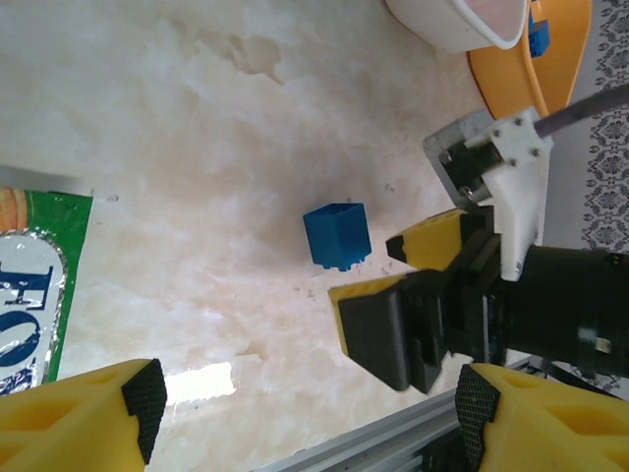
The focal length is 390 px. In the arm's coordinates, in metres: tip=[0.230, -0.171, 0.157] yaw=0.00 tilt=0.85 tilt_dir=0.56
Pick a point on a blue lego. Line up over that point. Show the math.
Blue lego: at (337, 231)
Going straight down, the gripper lands at: (115, 295)
Offset right in the picture ≈ 0.131 m
Offset up in the picture ≈ 0.033 m
Picture right, in the arm's axes = (cos(yaw), sin(yaw)) = (cos(0.00), sin(0.00)) = (1.000, 0.000)
Picture up, in the arm's axes = (-sin(yaw), cos(yaw)) = (0.000, 1.000)
Move = offset right × picture right + offset up × picture up = 0.131 × (1.000, 0.000) + 0.033 × (0.000, 1.000) = (0.131, 0.033) m
New position = tip + move = (0.230, -0.171) + (0.131, 0.033) = (0.361, -0.138) m
Length of the move = √(0.131² + 0.033²) = 0.135 m
Lined up to begin with (within 0.02 m)? 0.135 ≥ 0.02, so no
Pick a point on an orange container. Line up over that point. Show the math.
Orange container: at (514, 81)
Going straight down, the gripper lands at: (115, 295)
Offset right in the picture ≈ 0.383 m
Offset up in the picture ≈ 0.191 m
Picture right, in the arm's axes = (cos(yaw), sin(yaw)) = (cos(0.00), sin(0.00)) = (1.000, 0.000)
Picture up, in the arm's axes = (-sin(yaw), cos(yaw)) = (0.000, 1.000)
Move = offset right × picture right + offset up × picture up = 0.383 × (1.000, 0.000) + 0.191 × (0.000, 1.000) = (0.383, 0.191) m
New position = tip + move = (0.230, -0.171) + (0.383, 0.191) = (0.613, 0.020) m
Length of the move = √(0.383² + 0.191²) = 0.428 m
Lined up to begin with (within 0.02 m)? 0.428 ≥ 0.02, so no
